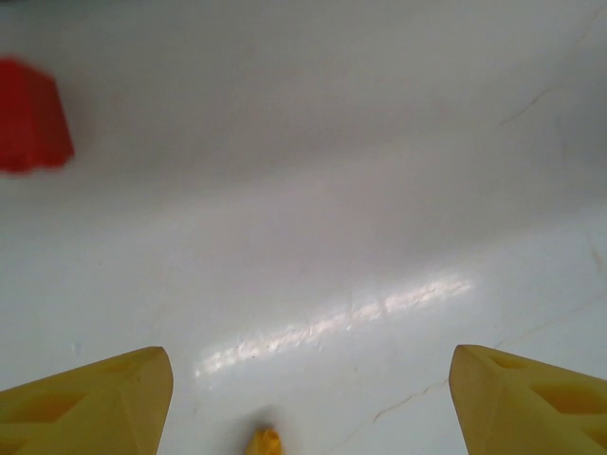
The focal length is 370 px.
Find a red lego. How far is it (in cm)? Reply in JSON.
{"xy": [33, 116], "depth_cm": 15.5}
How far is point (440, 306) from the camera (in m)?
0.224
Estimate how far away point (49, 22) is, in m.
0.176
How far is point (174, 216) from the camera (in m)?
0.196
